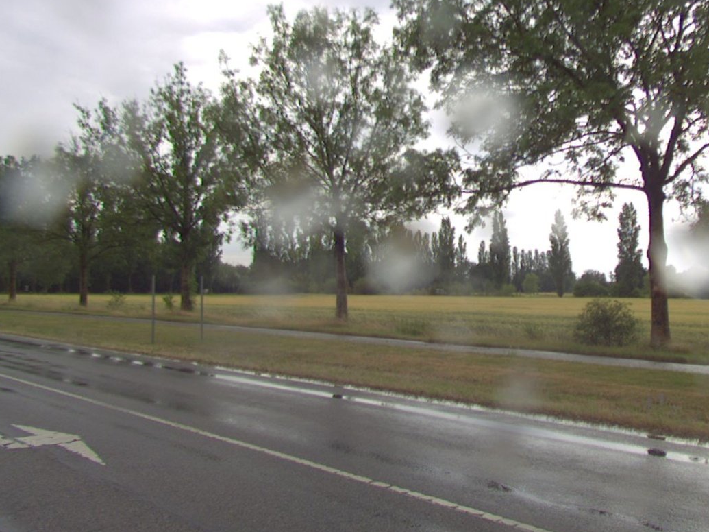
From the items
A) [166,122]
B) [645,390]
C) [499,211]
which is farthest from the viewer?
[166,122]

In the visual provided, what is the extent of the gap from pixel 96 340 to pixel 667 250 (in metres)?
17.6

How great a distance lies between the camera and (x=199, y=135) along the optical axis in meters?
34.6

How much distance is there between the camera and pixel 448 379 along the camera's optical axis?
12.2 m

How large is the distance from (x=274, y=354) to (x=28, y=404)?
29.0ft

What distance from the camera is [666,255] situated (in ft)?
55.1

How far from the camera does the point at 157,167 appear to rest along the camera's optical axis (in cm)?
3688

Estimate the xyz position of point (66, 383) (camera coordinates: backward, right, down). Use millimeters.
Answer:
(-11443, -4401, 1785)

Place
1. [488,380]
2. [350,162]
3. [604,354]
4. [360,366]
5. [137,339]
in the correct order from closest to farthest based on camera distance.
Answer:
1. [488,380]
2. [360,366]
3. [604,354]
4. [137,339]
5. [350,162]

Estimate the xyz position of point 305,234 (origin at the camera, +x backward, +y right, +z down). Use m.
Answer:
(-29.34, -1.96, -1.29)

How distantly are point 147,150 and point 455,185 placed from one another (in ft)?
69.1

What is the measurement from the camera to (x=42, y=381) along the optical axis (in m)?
11.7

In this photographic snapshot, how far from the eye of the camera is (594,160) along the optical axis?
2011 cm

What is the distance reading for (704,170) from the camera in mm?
19074

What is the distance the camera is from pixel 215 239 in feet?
122

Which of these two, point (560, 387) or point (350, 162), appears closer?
point (560, 387)

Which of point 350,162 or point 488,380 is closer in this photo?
point 488,380

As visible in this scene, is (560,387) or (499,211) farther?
(499,211)

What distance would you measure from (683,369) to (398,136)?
60.6ft

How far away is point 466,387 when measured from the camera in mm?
11417

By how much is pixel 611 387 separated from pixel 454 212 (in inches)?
465

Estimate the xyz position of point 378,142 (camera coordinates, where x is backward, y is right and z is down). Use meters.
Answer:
(-25.38, 0.96, -4.41)

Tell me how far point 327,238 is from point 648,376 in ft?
65.8
